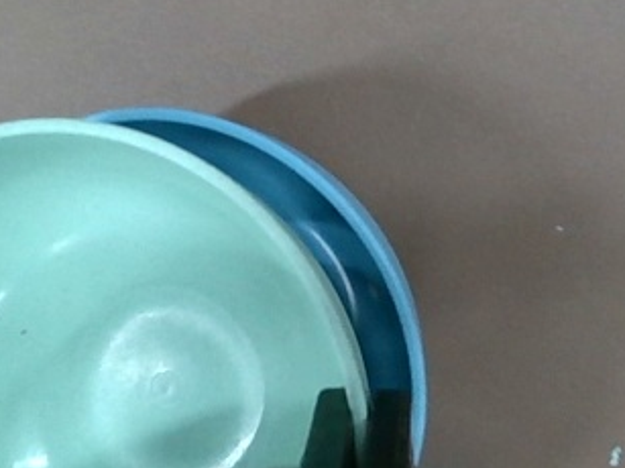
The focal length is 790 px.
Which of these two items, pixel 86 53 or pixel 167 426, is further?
pixel 86 53

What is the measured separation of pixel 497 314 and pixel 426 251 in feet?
0.090

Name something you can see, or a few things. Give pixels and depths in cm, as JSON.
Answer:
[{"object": "green bowl", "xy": [45, 348], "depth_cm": 20.9}, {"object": "blue bowl", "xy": [363, 245], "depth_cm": 18.9}]

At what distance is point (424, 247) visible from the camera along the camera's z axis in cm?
22.8

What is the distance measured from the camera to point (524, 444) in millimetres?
233

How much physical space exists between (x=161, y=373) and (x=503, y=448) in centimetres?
10.1

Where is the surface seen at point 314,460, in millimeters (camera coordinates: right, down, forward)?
(1, 37, 137)

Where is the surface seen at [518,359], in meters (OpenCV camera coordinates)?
(0.060, 0.036, 0.228)

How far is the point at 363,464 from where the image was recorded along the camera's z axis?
0.136 metres

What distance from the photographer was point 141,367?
0.690ft

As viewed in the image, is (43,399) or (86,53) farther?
(86,53)

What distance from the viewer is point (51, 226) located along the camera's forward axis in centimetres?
19.2

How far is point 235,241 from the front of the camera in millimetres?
189

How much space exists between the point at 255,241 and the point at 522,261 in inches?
3.23

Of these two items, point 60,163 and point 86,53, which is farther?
point 86,53

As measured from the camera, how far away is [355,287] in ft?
0.626

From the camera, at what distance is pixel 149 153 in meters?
0.159

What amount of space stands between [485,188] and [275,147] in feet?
0.222
